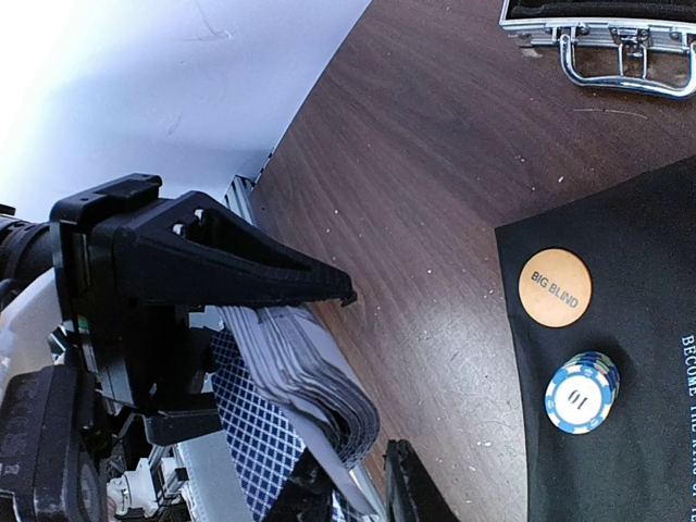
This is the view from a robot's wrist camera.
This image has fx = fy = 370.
Which is more close to camera, point (388, 287) or point (600, 28)?
point (600, 28)

Give me the direct distance from point (442, 454) to point (388, 287). Measure in inches.
5.9 in

Let me know the depth of point (442, 454). Measure in inches.
10.0 in

the depth at point (414, 77)? Measure in inches.
13.3 in

Compute the depth of point (175, 311) in camera coordinates. Measure in inches.
5.9 in

